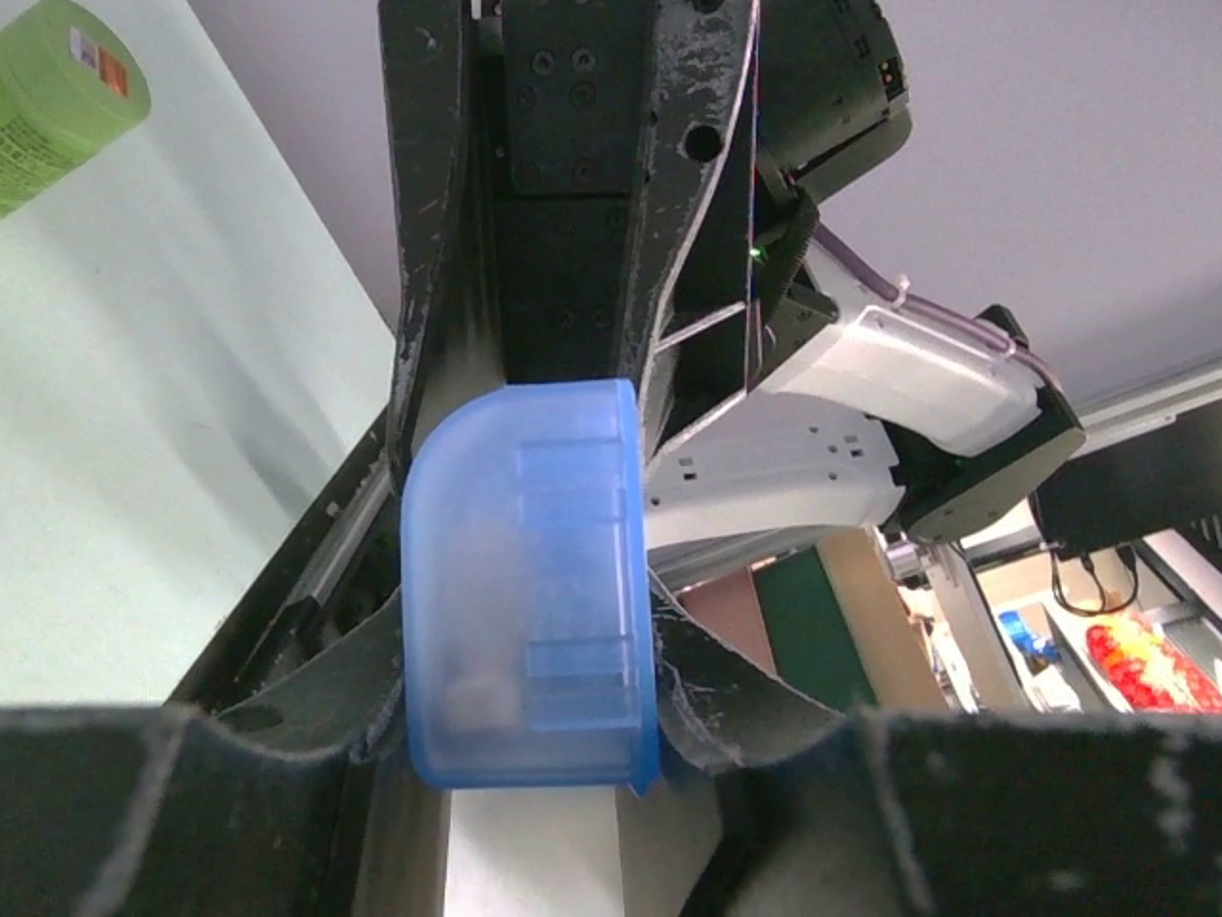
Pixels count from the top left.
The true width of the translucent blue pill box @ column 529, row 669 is one inch.
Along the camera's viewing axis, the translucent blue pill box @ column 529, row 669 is three inches out.
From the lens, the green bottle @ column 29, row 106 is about twelve inches away.
